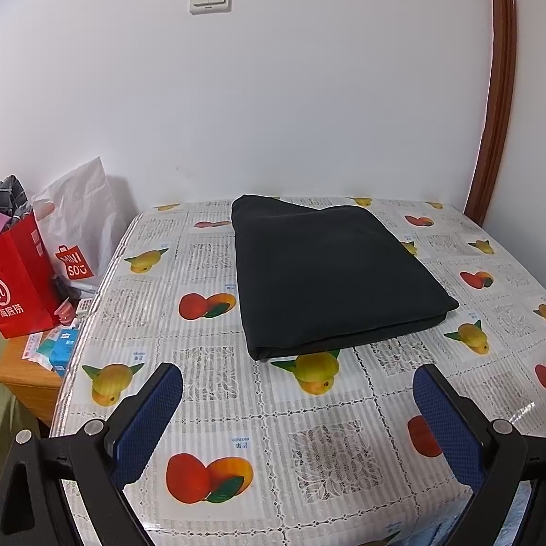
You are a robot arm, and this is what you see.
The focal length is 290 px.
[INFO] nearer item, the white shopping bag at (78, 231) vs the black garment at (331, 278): black garment
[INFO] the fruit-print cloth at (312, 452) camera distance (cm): 24.0
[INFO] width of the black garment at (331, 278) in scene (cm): 25.7
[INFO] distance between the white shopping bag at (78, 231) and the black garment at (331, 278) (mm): 547
